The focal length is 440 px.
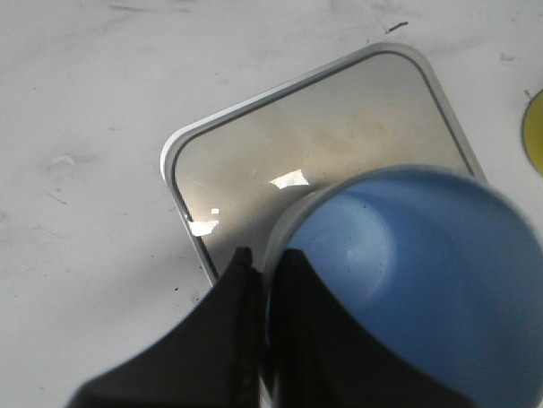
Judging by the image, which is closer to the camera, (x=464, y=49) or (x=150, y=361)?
(x=150, y=361)

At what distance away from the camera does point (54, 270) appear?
238 millimetres

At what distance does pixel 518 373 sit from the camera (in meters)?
0.14

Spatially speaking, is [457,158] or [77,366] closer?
[457,158]

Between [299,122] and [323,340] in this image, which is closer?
[323,340]

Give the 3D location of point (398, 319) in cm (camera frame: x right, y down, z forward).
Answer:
(5.1, 4.7, 18.2)

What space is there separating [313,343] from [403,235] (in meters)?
0.12

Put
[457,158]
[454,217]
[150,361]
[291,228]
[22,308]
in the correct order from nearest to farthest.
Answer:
[150,361] → [454,217] → [291,228] → [457,158] → [22,308]

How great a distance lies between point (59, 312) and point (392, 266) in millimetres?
173

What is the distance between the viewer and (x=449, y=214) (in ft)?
0.56

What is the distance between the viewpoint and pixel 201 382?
0.06 m

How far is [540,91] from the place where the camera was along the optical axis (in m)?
0.26

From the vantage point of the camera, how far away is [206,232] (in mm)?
206

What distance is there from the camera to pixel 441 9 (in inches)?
10.02

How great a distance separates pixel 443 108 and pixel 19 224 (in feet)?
0.74

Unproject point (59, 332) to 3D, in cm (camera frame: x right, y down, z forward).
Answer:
(-11.1, 6.7, 23.7)

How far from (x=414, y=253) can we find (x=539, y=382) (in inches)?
2.45

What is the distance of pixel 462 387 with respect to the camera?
0.15 metres

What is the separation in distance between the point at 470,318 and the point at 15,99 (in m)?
0.24

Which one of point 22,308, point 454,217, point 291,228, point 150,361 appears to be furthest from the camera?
point 22,308

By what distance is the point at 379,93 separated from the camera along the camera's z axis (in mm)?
211

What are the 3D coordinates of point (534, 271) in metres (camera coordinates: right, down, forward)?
(0.087, 0.022, 0.148)

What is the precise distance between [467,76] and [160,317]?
0.722ft
